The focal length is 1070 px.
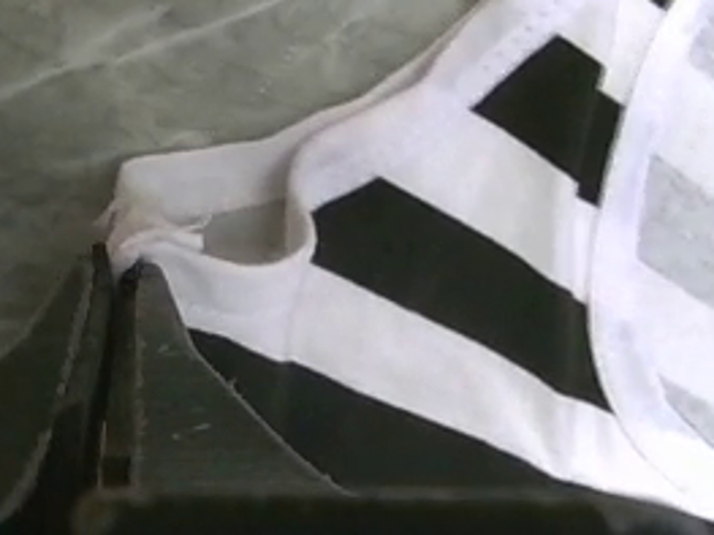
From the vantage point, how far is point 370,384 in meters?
0.211

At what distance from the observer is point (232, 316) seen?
192 mm

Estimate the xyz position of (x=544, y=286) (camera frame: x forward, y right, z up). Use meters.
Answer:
(0.223, 0.036, -0.003)

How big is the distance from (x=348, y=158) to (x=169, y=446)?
112 millimetres

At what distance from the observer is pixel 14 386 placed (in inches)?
3.71

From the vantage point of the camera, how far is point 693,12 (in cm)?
21.8

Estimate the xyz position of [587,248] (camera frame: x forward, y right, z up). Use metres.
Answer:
(0.225, 0.045, 0.004)

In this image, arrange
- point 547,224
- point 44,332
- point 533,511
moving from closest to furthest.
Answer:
point 533,511, point 44,332, point 547,224

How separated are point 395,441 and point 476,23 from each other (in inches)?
3.26

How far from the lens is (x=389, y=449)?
0.716ft

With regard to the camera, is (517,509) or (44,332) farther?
(44,332)

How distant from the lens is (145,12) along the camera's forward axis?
16.4 centimetres

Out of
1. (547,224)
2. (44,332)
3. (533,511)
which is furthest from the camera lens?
(547,224)

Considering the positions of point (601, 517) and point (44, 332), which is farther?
point (44, 332)

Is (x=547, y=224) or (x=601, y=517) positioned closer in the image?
(x=601, y=517)

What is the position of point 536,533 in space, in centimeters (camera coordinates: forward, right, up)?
(3.5, 0.5, -0.8)

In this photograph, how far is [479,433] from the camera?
229mm

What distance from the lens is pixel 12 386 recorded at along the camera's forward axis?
0.309 feet

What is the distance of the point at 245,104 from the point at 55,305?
69mm

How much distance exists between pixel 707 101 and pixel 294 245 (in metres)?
0.095

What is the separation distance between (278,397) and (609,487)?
93mm

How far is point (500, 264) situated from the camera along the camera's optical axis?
21.6cm
